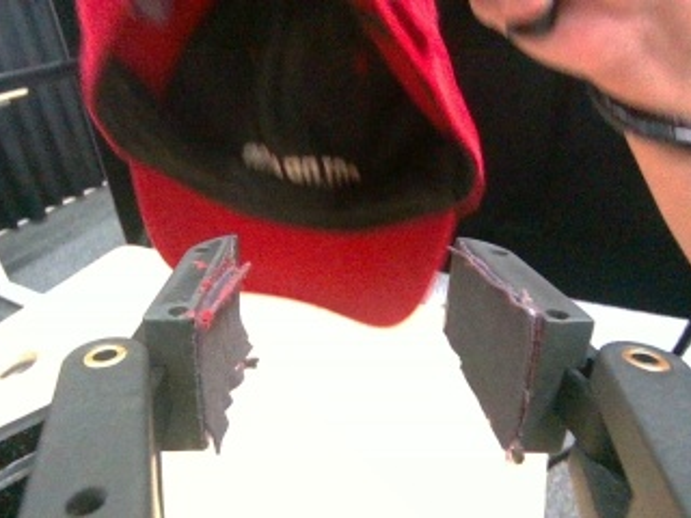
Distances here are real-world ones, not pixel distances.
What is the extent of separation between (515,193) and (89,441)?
1.29m

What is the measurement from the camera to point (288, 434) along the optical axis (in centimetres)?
39.6

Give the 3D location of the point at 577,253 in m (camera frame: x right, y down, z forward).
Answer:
(0.601, -0.014, 1.278)

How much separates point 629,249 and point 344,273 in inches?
47.25

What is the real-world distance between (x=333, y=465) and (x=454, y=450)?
0.319 feet

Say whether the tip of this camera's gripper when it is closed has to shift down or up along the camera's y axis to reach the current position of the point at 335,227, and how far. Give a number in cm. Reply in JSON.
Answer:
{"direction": "up", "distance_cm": 2.4}

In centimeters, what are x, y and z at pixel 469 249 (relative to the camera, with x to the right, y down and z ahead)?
(2.6, -0.2, 10.3)

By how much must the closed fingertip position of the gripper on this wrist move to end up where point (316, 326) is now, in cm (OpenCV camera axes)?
(-3.2, 6.8, 40.6)

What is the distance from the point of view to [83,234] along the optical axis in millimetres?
2080

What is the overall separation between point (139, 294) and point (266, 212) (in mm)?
408

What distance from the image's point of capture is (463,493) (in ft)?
1.15

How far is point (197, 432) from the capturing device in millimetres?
76

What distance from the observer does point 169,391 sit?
7.4 cm

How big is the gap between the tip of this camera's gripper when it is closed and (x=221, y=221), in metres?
0.16

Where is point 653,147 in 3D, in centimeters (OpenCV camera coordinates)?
(17.1, -6.2, 27.7)

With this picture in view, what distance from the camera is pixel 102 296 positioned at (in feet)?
1.90

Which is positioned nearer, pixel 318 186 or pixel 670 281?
pixel 318 186

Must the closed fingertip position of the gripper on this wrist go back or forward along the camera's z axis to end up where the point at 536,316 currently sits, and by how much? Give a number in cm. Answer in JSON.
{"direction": "back", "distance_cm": 3.6}

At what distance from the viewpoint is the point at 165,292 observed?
80mm

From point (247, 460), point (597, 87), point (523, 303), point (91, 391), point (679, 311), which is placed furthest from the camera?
point (679, 311)

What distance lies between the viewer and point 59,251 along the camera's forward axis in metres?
1.95

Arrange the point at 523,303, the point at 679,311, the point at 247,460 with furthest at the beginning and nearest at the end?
the point at 679,311 → the point at 247,460 → the point at 523,303

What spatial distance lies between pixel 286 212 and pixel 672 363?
0.643ft

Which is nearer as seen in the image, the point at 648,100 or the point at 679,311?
the point at 648,100

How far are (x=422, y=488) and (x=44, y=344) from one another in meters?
0.43

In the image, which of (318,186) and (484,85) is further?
(484,85)

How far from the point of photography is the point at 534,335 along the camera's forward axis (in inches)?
3.07
